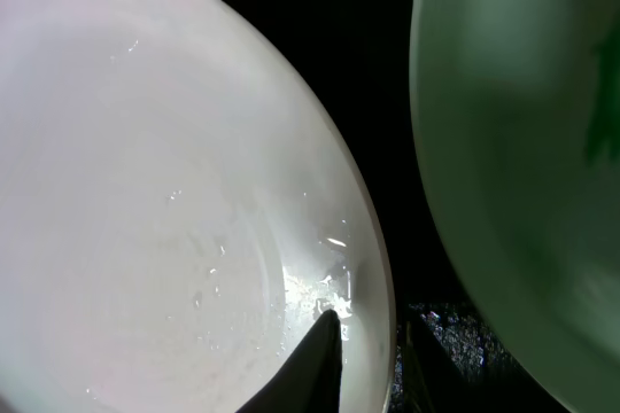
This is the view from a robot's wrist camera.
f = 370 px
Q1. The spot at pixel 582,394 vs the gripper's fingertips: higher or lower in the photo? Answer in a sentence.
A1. The spot at pixel 582,394 is lower in the photo.

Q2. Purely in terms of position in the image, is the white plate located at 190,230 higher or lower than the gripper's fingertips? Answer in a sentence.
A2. The white plate located at 190,230 is higher in the image.

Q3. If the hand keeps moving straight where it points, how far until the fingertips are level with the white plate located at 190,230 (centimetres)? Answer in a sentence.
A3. For the fingertips to be even with the white plate located at 190,230, the arm must advance 2.4 centimetres.

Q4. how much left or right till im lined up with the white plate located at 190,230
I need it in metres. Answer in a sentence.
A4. To line the gripper up with the white plate located at 190,230, it needs to move 0.051 metres left.

